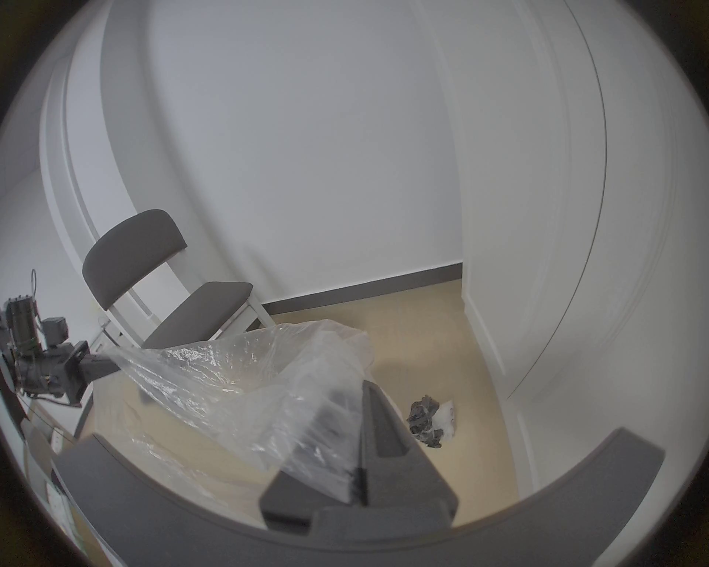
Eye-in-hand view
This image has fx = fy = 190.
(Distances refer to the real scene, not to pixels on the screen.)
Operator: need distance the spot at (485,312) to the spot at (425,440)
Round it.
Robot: 14 inches
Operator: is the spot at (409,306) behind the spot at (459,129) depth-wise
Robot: Yep
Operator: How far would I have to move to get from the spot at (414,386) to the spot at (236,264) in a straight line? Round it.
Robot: 39 inches
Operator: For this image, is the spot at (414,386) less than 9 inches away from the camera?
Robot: Nope
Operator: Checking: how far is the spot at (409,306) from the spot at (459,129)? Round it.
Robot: 27 inches
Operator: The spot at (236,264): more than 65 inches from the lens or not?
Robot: Nope
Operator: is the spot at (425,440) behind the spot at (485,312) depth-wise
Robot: Nope
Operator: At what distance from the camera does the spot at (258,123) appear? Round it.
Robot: 20 inches
